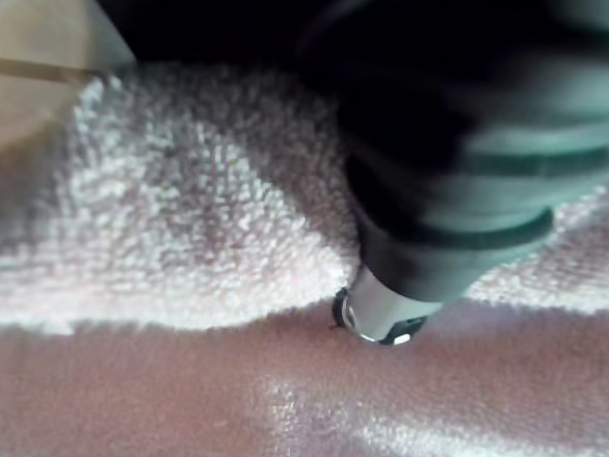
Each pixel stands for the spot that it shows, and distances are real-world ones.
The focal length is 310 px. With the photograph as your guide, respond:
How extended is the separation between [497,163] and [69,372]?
0.174 meters

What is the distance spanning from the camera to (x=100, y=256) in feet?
0.342

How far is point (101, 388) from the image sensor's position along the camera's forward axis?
0.134 m

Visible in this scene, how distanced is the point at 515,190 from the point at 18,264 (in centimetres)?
14.1

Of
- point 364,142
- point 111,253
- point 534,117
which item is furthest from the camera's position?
point 111,253

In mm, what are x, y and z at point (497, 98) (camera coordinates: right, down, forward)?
(38, -25, 61)

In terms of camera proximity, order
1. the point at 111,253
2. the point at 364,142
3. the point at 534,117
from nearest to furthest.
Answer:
the point at 534,117
the point at 364,142
the point at 111,253

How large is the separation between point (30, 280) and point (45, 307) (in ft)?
0.037

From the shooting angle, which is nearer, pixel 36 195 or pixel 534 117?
pixel 534 117

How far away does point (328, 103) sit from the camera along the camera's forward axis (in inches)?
4.04

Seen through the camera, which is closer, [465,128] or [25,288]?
[465,128]

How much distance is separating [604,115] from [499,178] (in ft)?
0.069

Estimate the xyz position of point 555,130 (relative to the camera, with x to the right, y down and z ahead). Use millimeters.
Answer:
(50, -20, 62)

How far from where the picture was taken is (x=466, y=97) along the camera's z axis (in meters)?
0.064

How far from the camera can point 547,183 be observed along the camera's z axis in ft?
0.224

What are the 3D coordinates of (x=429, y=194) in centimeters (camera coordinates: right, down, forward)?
(3.2, -0.8, 7.8)

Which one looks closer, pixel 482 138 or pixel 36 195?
pixel 482 138

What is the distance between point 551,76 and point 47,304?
0.149 meters

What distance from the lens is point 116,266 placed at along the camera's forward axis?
105 millimetres

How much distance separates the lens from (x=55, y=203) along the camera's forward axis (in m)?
0.101

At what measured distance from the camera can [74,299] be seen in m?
0.108

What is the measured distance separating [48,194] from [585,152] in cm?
14.4

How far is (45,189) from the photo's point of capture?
3.96 inches
